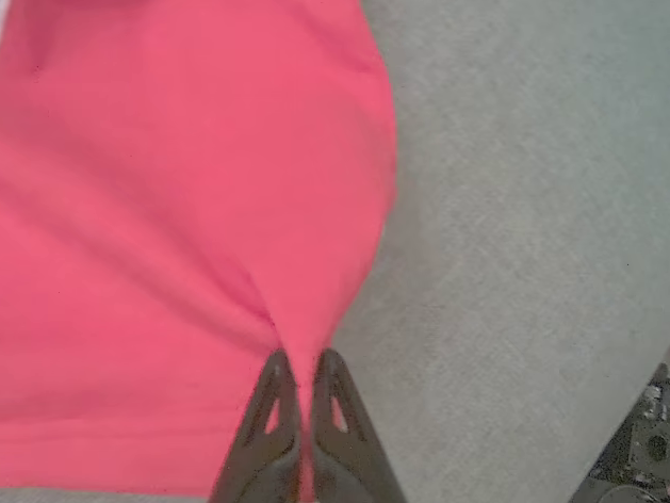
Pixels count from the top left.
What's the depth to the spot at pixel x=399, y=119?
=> approximately 0.228 meters
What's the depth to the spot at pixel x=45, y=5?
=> approximately 0.172 meters
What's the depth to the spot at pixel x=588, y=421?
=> approximately 0.253 meters
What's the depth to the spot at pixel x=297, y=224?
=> approximately 0.161 meters
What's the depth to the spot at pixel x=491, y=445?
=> approximately 0.222 meters
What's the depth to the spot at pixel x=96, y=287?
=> approximately 0.157 meters
